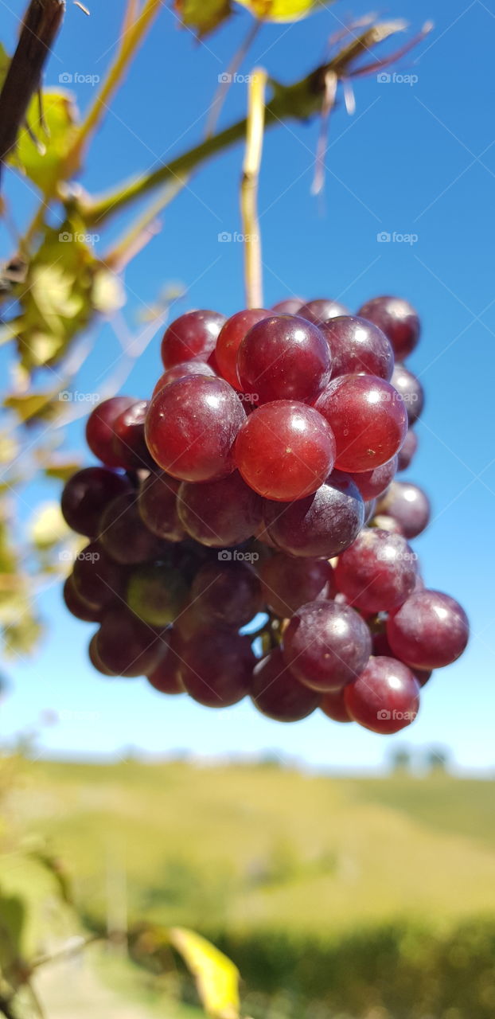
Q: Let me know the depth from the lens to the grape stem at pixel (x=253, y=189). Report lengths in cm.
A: about 18.5 centimeters
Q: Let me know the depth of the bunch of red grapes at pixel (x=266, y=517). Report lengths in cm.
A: about 17.1 centimeters
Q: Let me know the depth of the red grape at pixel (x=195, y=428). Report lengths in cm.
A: about 15.8 centimeters
